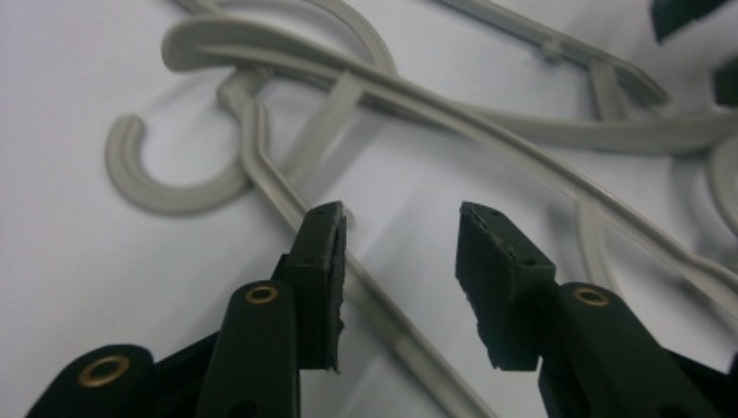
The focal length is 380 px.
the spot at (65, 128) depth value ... 16.3cm.
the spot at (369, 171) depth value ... 16.2cm.
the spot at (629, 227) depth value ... 15.3cm.
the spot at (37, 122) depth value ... 16.3cm.
